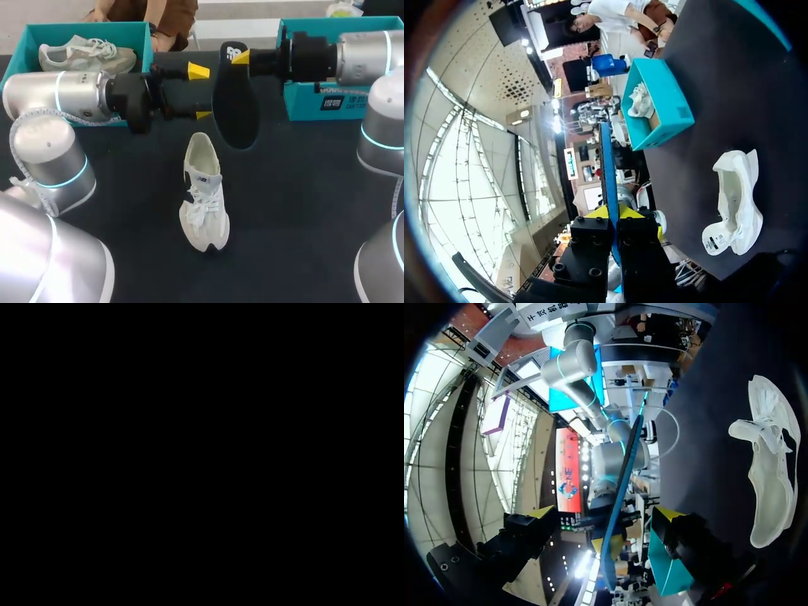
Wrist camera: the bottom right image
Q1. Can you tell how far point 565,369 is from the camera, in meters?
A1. Estimated at 0.325 m.

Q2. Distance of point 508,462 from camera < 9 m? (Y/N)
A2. Y

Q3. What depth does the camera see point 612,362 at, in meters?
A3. Looks like 1.573 m.

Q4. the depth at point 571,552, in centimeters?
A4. Roughly 566.9 cm from the viewpoint.

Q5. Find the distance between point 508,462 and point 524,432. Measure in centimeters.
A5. Somewhere around 146.5 cm.

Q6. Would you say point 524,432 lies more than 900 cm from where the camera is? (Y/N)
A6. N

